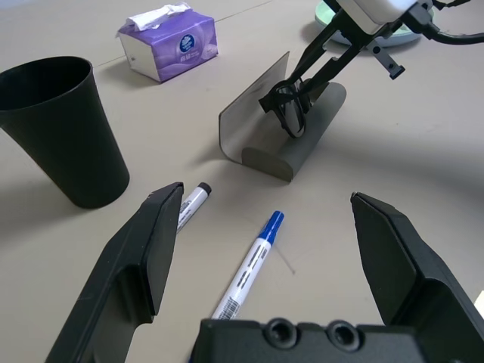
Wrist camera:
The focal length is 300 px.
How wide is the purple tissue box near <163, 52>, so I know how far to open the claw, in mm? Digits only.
77
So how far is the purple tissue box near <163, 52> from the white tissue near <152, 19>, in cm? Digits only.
5.8
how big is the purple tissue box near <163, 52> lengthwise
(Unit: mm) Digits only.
145
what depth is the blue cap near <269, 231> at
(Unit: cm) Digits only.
24.7
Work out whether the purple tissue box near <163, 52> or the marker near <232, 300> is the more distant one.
purple tissue box
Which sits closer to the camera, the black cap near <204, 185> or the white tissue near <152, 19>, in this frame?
black cap
